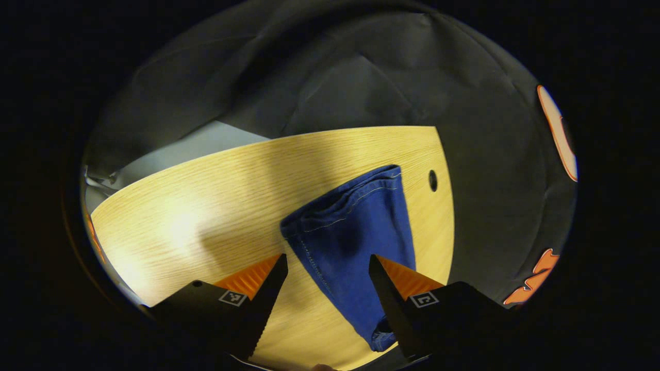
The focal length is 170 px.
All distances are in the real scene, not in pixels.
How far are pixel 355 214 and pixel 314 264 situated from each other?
0.292 feet

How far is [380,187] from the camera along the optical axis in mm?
233

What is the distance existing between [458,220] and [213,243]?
68.2cm

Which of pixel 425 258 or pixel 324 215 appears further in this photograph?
pixel 425 258

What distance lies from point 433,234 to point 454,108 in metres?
0.399

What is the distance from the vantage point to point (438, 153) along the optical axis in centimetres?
39.3

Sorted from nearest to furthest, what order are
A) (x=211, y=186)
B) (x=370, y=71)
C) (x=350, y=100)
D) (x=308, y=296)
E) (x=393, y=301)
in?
(x=393, y=301)
(x=211, y=186)
(x=308, y=296)
(x=370, y=71)
(x=350, y=100)

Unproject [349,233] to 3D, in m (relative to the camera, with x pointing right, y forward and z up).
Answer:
(0.026, 0.203, -0.062)

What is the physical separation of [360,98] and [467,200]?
21.96 inches

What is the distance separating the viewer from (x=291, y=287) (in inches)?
6.36

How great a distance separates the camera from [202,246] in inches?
4.72

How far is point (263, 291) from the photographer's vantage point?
85 mm

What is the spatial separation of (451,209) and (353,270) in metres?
0.432

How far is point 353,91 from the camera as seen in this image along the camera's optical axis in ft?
1.627

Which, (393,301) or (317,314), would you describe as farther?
(317,314)

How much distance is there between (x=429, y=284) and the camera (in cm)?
8.2

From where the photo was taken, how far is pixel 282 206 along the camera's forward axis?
16.9 cm

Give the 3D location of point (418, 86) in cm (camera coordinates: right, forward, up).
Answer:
(27.2, 34.9, 35.6)

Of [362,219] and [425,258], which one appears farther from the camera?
[425,258]

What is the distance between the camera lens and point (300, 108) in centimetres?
64.7

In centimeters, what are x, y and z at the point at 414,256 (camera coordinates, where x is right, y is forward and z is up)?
(18.2, 29.1, -16.0)

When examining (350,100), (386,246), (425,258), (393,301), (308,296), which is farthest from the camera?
(350,100)

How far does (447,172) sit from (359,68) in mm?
473
